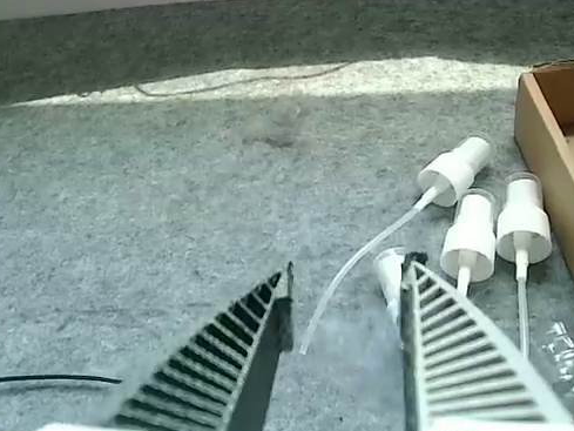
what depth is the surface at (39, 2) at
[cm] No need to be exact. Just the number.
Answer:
46
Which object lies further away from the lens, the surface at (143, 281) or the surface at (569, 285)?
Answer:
surface at (143, 281)
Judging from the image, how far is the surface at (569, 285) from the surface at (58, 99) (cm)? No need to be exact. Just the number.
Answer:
35
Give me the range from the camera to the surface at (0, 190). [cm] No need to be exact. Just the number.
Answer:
33
